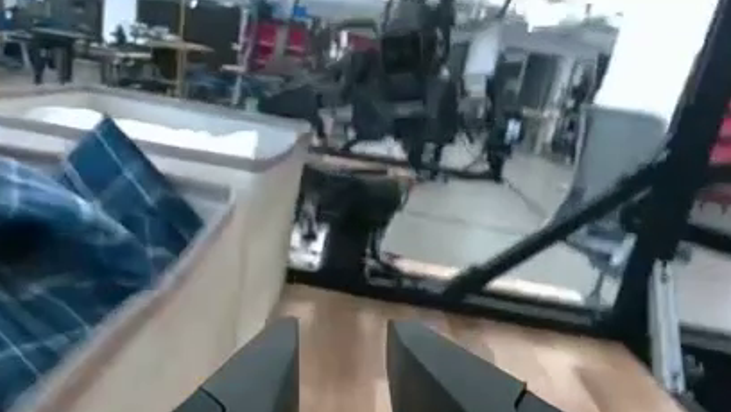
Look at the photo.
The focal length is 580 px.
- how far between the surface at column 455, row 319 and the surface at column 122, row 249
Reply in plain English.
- The distance of the surface at column 455, row 319 from the surface at column 122, row 249 is about 565 millimetres.
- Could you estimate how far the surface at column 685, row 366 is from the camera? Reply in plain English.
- Judging by eye, the surface at column 685, row 366 is 744 millimetres from the camera.
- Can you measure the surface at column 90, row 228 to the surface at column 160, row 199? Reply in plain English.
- The distance from the surface at column 90, row 228 to the surface at column 160, row 199 is 83 millimetres.
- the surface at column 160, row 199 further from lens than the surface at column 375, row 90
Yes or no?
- No.
